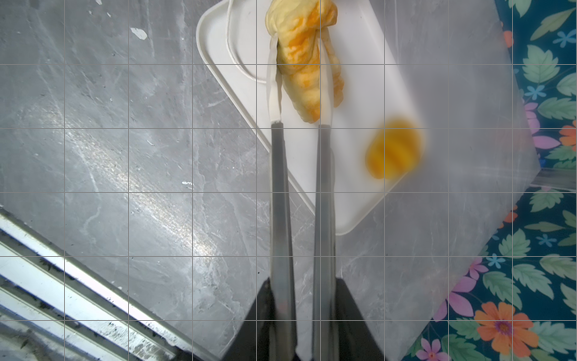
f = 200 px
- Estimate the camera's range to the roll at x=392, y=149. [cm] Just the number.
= 27.6
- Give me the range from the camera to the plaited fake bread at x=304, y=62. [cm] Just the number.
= 15.9
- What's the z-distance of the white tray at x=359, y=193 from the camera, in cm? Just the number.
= 31.0
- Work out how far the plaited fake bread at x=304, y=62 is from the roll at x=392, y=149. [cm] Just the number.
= 17.6
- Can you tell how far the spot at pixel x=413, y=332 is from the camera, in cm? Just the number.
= 39.6
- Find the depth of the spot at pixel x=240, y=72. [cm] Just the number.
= 23.4
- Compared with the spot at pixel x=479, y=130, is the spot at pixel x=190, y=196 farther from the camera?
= No
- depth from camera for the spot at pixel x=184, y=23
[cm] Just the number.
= 21.2
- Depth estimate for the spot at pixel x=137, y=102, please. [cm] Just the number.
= 20.7
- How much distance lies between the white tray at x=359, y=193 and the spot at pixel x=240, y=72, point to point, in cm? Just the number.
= 22.4
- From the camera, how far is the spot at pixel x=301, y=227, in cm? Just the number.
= 28.7
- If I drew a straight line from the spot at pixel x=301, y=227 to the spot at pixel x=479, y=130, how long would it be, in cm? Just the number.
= 39.3
